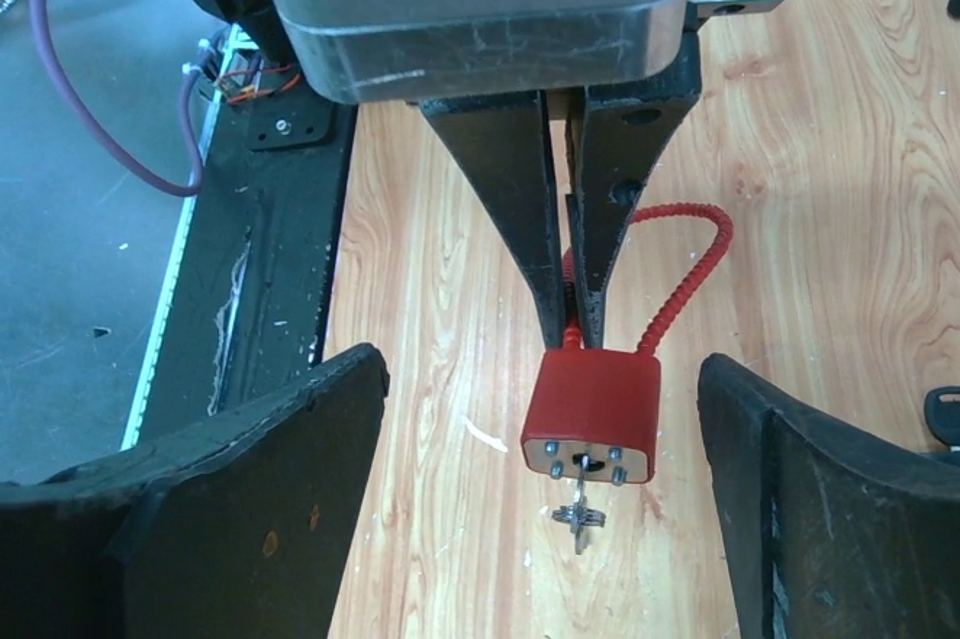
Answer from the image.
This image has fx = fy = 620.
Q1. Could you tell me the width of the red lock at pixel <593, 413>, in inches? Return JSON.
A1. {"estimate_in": 1.3}

